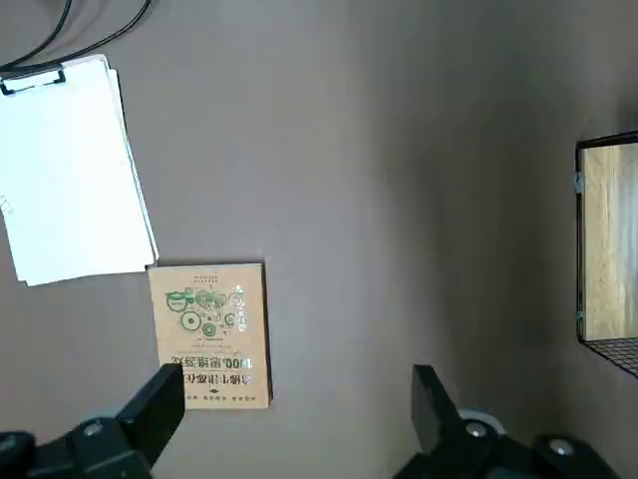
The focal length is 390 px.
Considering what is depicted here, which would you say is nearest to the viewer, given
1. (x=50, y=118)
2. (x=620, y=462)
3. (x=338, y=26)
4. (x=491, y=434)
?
(x=491, y=434)

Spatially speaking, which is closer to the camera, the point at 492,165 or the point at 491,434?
the point at 491,434

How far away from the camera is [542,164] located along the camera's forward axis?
0.55 m

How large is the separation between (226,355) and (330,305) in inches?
7.06

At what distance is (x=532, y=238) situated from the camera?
568mm

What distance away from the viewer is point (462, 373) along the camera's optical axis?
1.984 ft

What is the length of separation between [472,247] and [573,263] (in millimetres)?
154

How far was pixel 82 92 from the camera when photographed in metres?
0.56

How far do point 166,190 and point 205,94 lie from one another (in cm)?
15.2

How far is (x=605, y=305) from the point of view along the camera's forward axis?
1.860 feet

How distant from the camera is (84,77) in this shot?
22.03 inches

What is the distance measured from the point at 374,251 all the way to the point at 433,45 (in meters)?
0.30

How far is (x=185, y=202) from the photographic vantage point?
1.905ft

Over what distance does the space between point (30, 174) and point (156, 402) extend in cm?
62.9

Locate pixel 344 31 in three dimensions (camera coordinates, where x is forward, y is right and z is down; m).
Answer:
(0.536, 0.033, -0.298)

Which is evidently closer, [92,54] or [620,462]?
[92,54]

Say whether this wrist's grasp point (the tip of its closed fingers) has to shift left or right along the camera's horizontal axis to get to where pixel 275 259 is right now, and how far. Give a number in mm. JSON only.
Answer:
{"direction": "left", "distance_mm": 60}

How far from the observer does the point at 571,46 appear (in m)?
0.53

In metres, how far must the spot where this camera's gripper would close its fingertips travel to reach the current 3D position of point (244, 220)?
0.45

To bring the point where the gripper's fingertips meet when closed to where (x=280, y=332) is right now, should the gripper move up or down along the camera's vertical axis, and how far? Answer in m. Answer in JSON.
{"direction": "down", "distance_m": 0.086}

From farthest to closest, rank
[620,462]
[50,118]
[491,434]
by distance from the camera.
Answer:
1. [620,462]
2. [50,118]
3. [491,434]

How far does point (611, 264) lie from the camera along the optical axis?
55.7 centimetres

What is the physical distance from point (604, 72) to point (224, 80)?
0.53 m

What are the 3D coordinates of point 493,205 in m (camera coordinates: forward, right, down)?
(0.564, 0.253, -0.058)

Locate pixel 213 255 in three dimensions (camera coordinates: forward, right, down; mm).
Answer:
(591, -163, 17)

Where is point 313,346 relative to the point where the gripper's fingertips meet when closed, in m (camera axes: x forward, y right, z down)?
(0.451, -0.003, 0.109)
